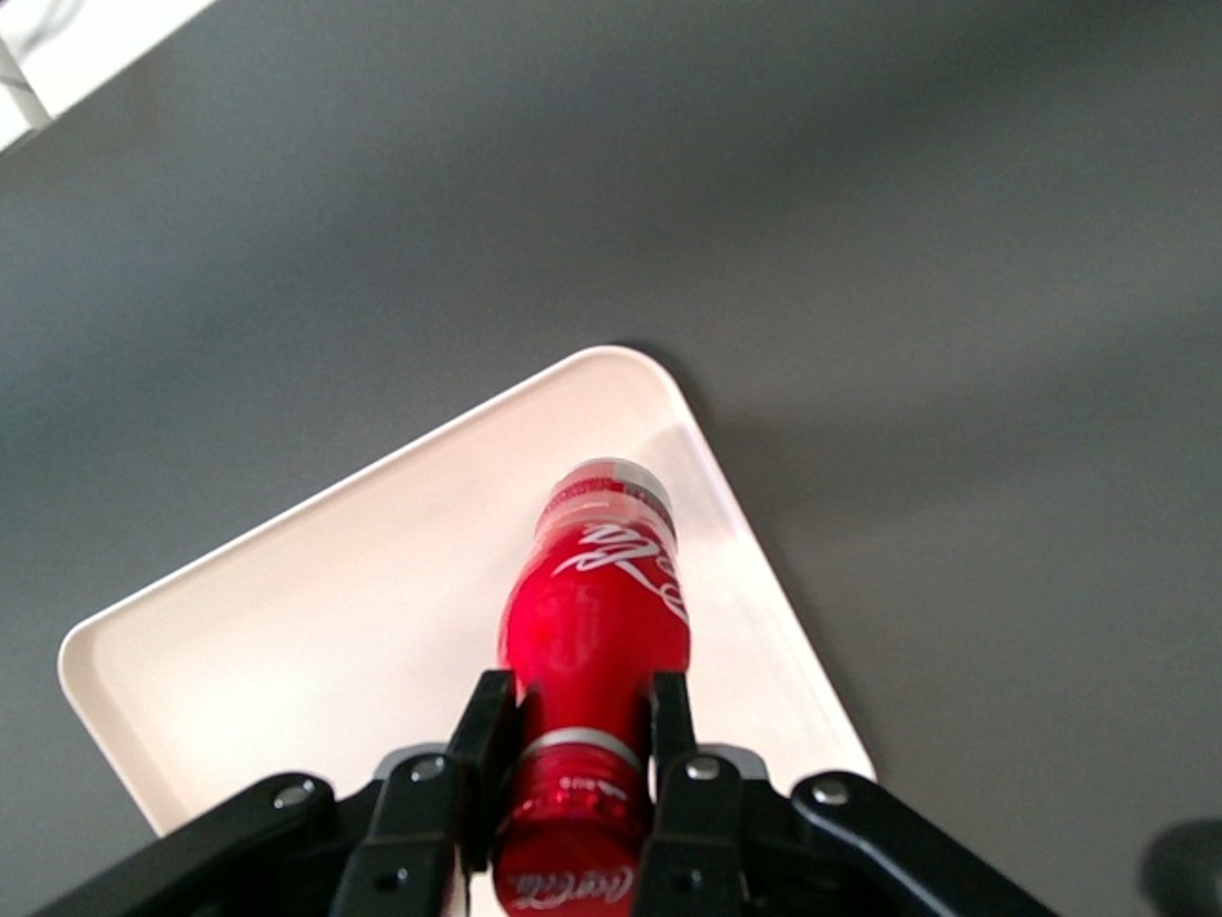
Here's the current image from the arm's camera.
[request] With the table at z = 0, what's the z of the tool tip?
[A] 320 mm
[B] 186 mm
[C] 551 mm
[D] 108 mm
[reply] B
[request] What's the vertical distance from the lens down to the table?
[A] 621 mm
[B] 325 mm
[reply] B
